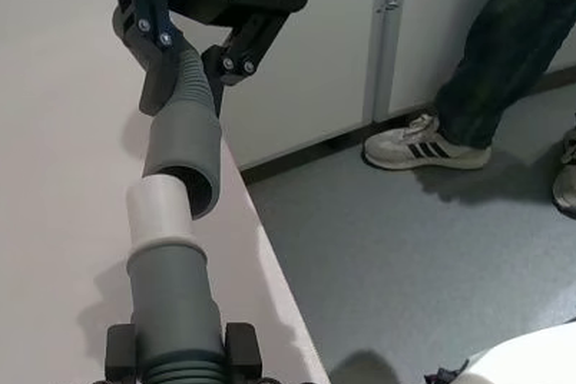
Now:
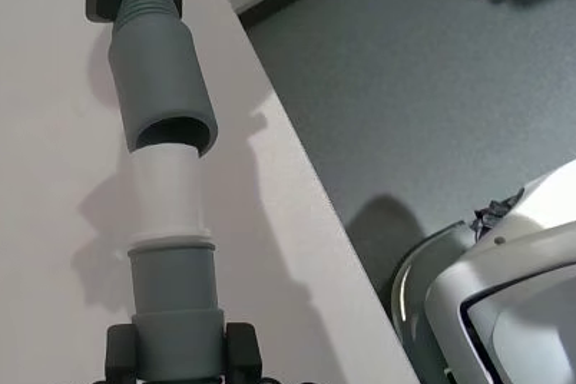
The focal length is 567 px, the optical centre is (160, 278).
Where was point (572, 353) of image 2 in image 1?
out of view
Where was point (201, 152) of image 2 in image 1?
[199, 212]
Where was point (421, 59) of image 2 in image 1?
[381, 239]
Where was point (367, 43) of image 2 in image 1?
[334, 219]
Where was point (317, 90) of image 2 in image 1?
[287, 252]
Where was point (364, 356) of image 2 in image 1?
out of view
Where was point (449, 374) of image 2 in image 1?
out of view
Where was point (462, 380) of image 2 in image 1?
out of view
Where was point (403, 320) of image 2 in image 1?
out of view
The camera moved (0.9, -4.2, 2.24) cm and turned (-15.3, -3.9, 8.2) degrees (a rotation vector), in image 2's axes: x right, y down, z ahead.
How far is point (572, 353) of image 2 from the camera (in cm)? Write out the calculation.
Same point in image 1: out of view, so can't triangulate
Estimated depth ≈ 55.3 cm
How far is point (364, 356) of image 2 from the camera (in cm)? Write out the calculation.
Same point in image 1: out of view, so can't triangulate
Estimated depth ≈ 26.9 cm
